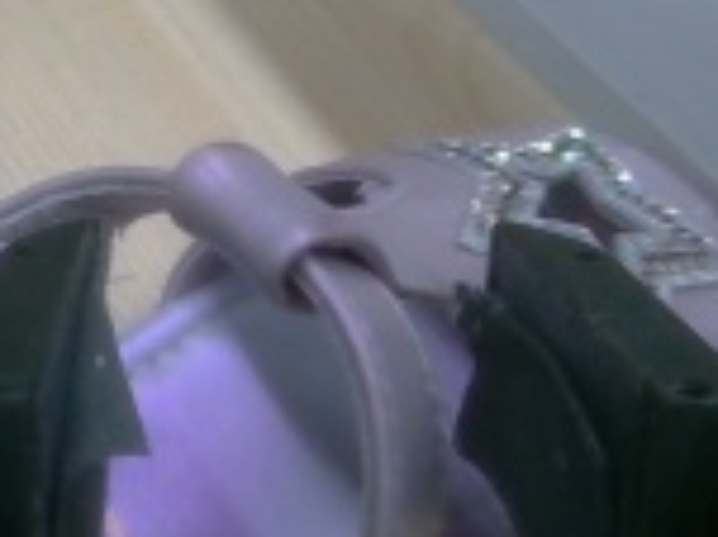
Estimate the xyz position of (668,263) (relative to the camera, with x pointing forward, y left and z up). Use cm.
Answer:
(13.6, -3.7, 0.1)

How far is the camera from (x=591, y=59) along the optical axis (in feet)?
0.764

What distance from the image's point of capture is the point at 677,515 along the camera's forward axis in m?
0.074

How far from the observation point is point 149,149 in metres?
0.193

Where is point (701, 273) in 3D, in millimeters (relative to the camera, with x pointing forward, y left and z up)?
(139, -42, 0)

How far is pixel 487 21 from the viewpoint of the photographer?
243 millimetres

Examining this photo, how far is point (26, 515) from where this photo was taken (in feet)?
0.216

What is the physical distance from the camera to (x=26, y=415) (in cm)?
6.4

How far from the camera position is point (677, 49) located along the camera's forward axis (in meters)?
0.247

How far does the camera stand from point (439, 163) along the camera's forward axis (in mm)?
131

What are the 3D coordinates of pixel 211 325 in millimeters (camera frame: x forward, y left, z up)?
(141, 20, -8)

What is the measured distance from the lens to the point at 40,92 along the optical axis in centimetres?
19.5
